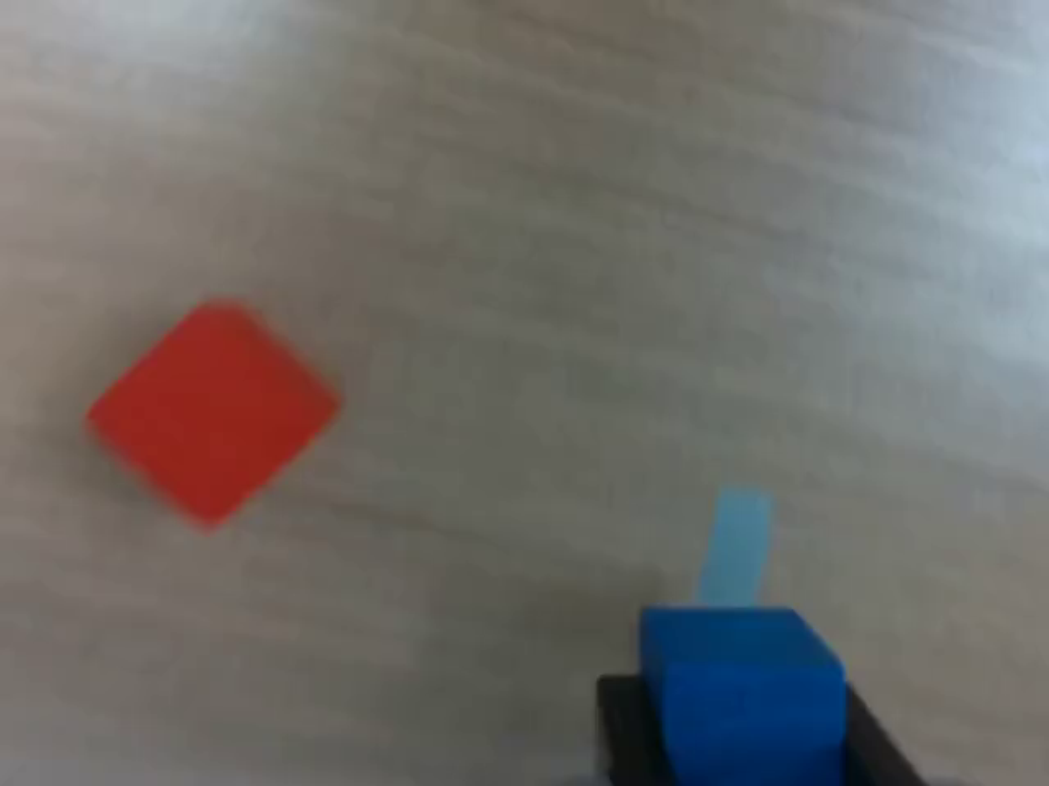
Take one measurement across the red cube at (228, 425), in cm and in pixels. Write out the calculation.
Actual span ≈ 2.4 cm
Endpoints: (153, 350), (275, 472)
Span in the image = √((275 − 153)² + (472 − 350)²) = 173 px
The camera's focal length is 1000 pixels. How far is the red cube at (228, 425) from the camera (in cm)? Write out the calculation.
Depth = focal length × actual span ÷ span in the image = 1000 × 2.4 ÷ 173 = 13.9 cm
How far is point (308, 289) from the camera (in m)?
0.170
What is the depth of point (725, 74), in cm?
17.0
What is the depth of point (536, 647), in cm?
18.5
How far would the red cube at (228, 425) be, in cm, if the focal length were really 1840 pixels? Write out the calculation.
Depth = focal length × actual span ÷ span in the image = 1840 × 2.4 ÷ 173 = 25.5 cm
